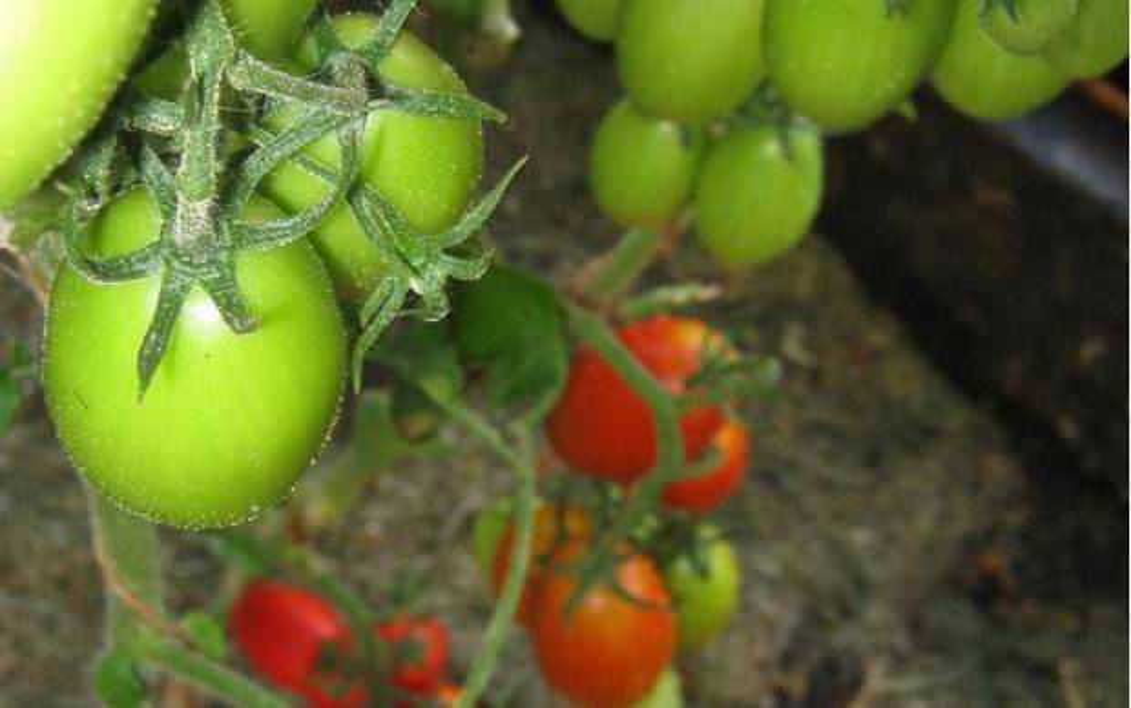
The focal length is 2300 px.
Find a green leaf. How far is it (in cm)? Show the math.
Pixel: (513, 336)
Edges: (487, 272), (544, 409)
Apparent size = √((544 - 487)² + (409 - 272)²) = 148 px
Actual size ≈ 3.5 cm
Distance from the camera = focal length × actual size / apparent size = 2300 × 3.5 / 148 = 54.4 cm
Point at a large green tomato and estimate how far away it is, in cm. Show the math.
Pixel: (201, 380)
Edges: (44, 351), (336, 409)
Apparent size = √((336 - 44)² + (409 - 351)²) = 298 px
Actual size ≈ 4.6 cm
Distance from the camera = focal length × actual size / apparent size = 2300 × 4.6 / 298 = 35.5 cm
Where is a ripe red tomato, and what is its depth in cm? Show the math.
Pixel: (621, 411)
Edges: (568, 462), (708, 327)
Apparent size = √((708 - 568)² + (462 - 327)²) = 194 px
Actual size ≈ 5.3 cm
Distance from the camera = focal length × actual size / apparent size = 2300 × 5.3 / 194 = 62.8 cm
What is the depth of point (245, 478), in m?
0.359
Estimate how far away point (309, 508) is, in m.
0.675
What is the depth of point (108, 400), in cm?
35.2
